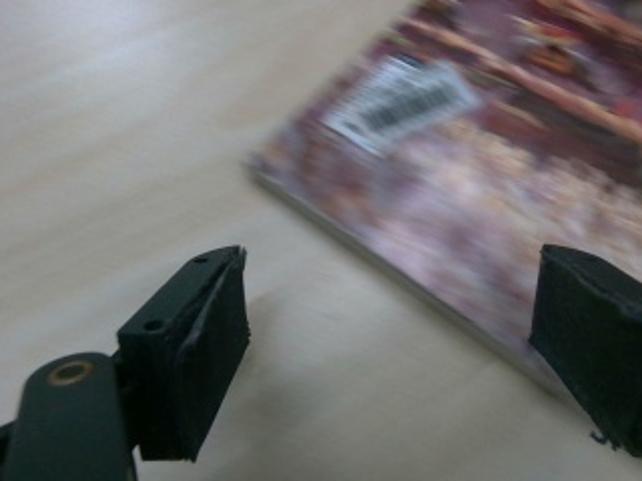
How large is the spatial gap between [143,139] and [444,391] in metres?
0.13

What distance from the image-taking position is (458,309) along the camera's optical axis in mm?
129

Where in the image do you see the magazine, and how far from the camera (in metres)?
[554, 171], 0.144 metres

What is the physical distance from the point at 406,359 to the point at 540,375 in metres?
0.04

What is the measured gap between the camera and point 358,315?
0.14 metres

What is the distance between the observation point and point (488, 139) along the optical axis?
0.15m

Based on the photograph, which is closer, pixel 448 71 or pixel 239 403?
pixel 239 403

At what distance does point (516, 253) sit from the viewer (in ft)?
0.44

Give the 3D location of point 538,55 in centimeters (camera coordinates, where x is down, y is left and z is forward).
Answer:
(-7.3, -8.5, 16.3)

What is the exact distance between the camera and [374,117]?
15.5 cm

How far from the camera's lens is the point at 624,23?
16.9 centimetres

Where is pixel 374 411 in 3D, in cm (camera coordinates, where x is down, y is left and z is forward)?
(4.9, -1.5, 12.4)

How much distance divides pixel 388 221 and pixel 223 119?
0.07 metres

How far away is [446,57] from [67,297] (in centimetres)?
15.6

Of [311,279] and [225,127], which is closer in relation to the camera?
[311,279]

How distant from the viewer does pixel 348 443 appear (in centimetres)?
12.1

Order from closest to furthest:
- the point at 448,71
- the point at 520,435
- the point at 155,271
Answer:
the point at 520,435 → the point at 155,271 → the point at 448,71

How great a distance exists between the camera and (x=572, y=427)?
12.2cm
